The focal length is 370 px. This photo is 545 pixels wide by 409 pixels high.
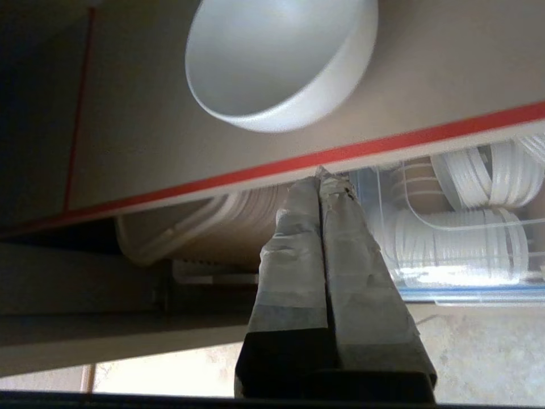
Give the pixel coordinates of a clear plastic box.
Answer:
(496, 249)

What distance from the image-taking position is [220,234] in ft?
1.478

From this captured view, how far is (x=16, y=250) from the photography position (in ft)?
1.813

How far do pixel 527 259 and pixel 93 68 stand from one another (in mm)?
496

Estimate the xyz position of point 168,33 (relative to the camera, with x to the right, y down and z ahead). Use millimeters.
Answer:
(-100, -165, 357)

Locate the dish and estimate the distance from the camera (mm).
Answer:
[281,63], 241 mm

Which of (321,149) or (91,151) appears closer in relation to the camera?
(321,149)

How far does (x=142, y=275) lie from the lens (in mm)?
694

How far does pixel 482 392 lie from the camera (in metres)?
0.557

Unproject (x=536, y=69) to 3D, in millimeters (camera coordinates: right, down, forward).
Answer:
(132, -67, 175)

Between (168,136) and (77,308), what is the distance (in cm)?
42.5

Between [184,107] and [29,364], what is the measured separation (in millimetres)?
215

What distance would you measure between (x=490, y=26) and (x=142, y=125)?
289 millimetres

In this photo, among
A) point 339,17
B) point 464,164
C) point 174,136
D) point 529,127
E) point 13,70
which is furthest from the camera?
point 13,70

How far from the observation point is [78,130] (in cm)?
41.8

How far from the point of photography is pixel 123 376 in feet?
3.386

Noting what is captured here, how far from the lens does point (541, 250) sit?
32.3 cm

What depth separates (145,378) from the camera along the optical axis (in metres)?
0.986

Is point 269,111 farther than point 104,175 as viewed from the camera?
No
